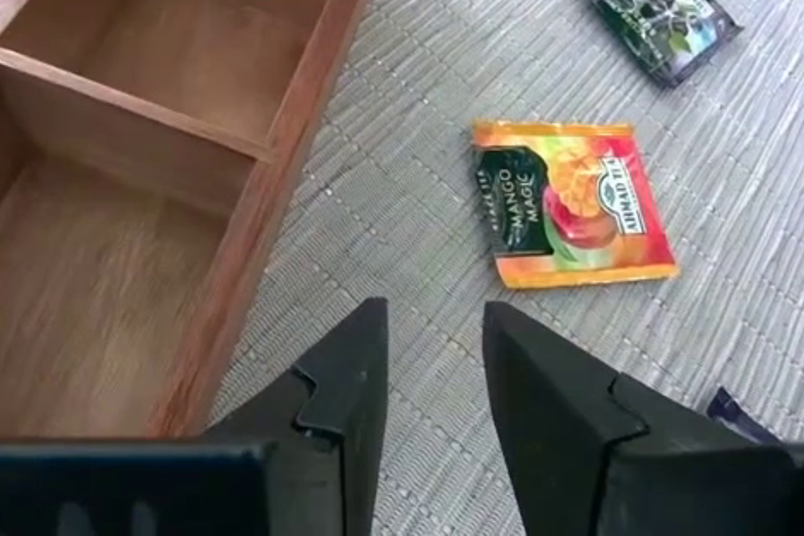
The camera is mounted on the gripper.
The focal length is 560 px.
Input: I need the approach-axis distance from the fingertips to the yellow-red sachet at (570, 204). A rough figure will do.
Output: approximately 98mm
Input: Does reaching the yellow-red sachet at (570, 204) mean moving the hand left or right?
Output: right
